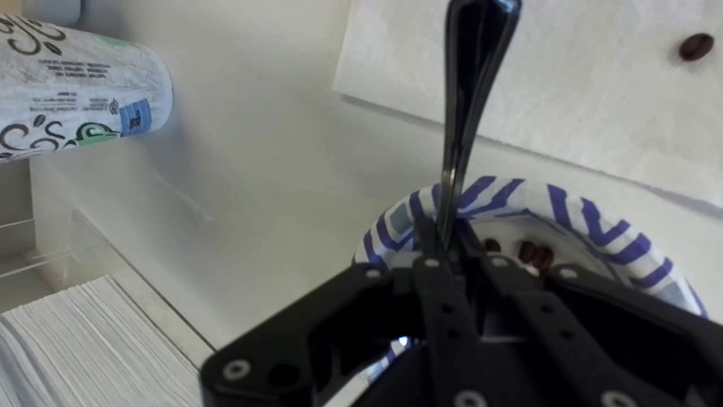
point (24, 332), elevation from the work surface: 3 in
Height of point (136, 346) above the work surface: 1 in
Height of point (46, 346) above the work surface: 3 in
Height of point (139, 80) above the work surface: 1 in
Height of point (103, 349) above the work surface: 2 in
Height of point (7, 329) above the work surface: 3 in
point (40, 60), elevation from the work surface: 3 in
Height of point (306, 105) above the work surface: 0 in
